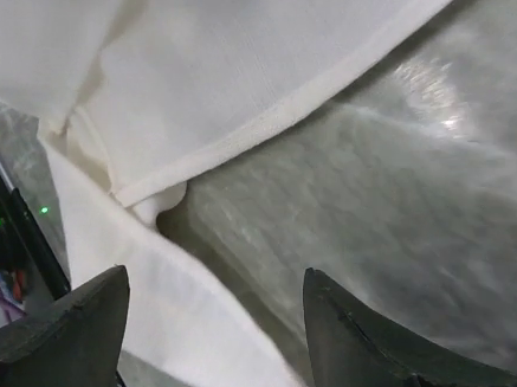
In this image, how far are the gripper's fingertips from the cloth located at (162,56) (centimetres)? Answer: 10.1 cm
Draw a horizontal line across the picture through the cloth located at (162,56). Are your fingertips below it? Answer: yes
